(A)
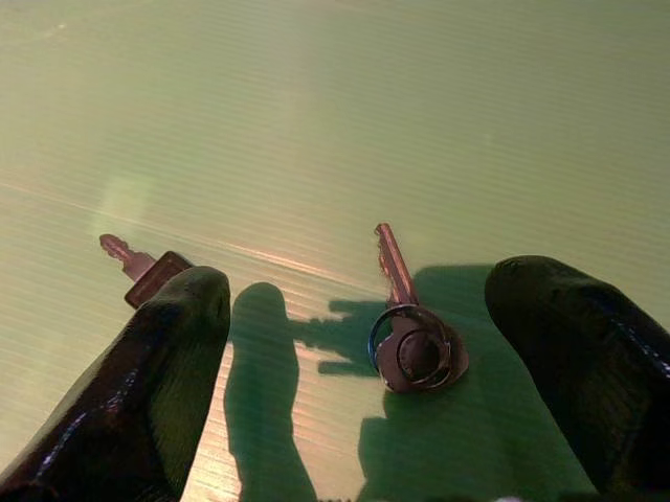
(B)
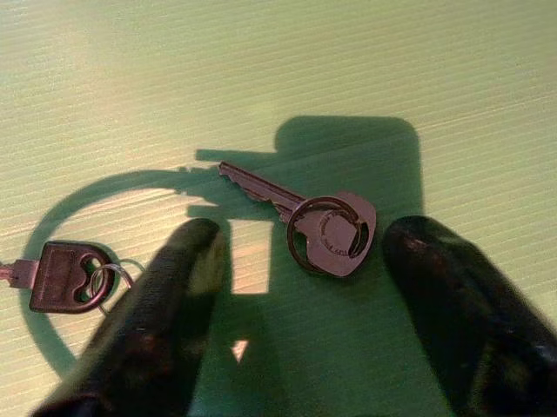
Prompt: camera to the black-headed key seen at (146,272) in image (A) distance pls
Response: It's roughly 0.128 meters from the lens.

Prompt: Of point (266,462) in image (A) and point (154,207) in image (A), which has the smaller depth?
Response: point (266,462) in image (A)

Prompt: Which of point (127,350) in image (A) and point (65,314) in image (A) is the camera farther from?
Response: Point (65,314) in image (A) is deeper.

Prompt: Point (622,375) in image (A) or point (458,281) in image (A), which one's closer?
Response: Point (622,375) in image (A) is closest.

